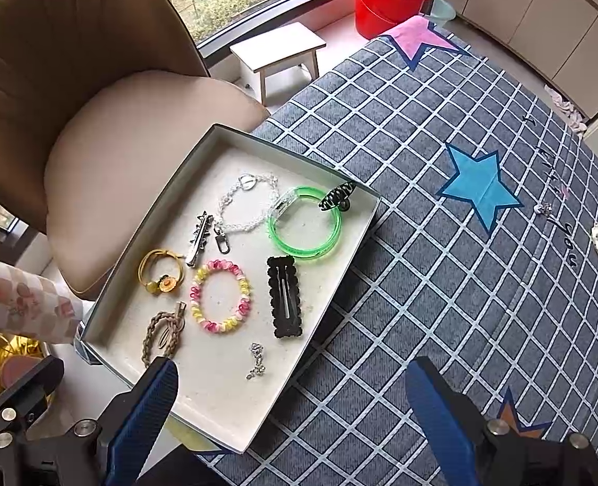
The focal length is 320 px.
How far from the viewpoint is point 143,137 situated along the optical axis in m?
0.541

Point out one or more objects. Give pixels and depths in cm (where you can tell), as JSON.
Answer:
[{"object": "clear chain", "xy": [246, 204]}, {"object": "chair", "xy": [53, 90], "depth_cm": 49.6}, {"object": "green bangle", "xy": [305, 227]}, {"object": "tray", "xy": [172, 212], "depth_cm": 35.3}, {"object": "yellow tie", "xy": [161, 272]}, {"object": "bead bracelet", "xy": [220, 296]}]

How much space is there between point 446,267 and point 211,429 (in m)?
0.303

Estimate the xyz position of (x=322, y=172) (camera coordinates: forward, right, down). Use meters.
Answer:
(0.345, 0.025, -0.077)

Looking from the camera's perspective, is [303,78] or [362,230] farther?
[303,78]

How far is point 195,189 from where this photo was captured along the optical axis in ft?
1.190

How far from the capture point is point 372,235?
0.348m

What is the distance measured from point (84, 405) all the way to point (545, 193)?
1.297 meters

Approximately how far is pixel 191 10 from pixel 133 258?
1.016 m

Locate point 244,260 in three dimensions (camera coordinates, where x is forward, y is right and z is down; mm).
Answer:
(334, -57, 18)

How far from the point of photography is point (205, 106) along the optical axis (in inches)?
22.01

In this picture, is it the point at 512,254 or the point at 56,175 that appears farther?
the point at 56,175

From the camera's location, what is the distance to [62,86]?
0.509m

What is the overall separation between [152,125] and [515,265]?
642 mm

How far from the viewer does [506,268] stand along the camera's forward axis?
0.335 metres

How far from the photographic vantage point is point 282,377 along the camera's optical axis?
298 mm

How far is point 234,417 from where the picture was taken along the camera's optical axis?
0.937 feet

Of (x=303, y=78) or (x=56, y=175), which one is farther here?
(x=303, y=78)
